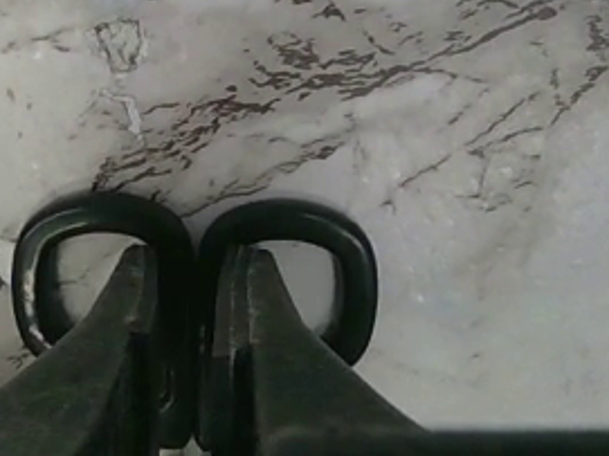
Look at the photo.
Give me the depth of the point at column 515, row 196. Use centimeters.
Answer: 15.2
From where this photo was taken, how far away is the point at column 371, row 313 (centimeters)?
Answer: 15.6
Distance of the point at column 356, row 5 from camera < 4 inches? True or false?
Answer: False
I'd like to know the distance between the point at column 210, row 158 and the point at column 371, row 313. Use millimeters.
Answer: 39
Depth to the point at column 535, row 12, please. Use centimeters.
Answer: 14.0
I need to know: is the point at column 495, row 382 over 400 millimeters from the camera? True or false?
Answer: False
